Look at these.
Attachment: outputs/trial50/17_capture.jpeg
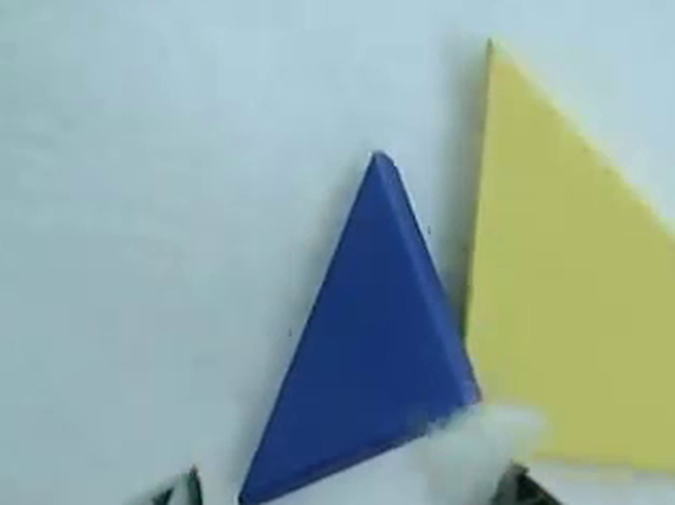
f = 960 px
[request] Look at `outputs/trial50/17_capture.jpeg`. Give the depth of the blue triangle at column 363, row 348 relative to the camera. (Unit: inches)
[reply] Around 6.7 in
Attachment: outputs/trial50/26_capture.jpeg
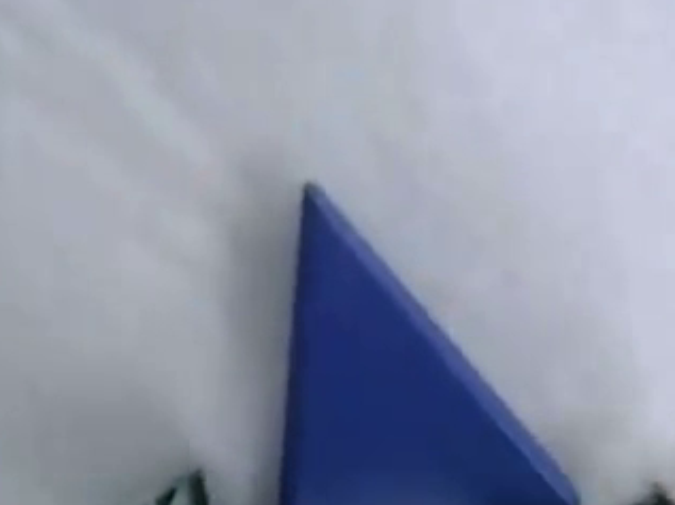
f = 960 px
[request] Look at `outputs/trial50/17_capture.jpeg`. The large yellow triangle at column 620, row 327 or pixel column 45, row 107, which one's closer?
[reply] The large yellow triangle at column 620, row 327
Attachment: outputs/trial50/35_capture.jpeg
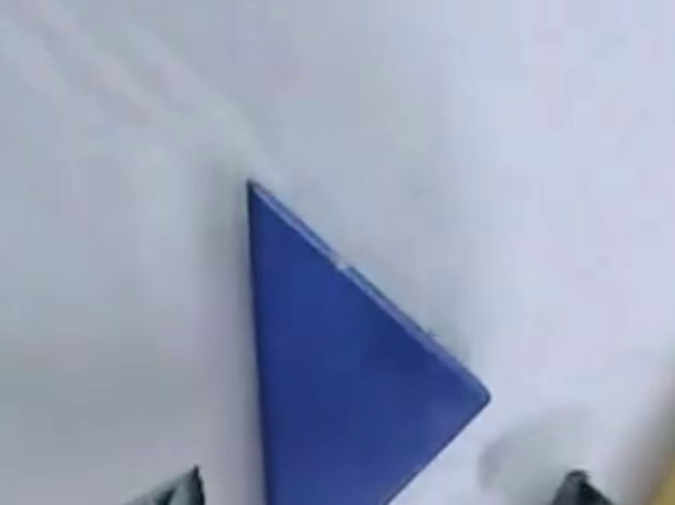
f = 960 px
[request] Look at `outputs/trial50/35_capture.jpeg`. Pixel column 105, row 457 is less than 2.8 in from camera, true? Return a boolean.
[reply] False
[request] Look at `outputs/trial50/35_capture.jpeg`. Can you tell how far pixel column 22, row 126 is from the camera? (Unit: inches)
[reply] Around 5.6 in
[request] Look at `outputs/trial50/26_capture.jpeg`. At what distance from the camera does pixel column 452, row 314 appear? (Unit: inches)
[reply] Around 4.4 in
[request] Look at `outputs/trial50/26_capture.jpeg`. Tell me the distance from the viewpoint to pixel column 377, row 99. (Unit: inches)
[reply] Around 4.2 in
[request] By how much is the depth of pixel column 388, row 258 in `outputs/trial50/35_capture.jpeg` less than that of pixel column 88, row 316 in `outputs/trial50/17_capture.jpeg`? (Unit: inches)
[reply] 1.5 in
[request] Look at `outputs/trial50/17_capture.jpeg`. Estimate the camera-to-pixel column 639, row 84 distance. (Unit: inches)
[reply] Around 6.9 in
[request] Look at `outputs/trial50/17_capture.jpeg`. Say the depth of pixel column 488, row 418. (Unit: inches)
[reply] Around 6.6 in
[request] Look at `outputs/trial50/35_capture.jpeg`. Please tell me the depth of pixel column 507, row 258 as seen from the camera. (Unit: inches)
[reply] Around 5.9 in
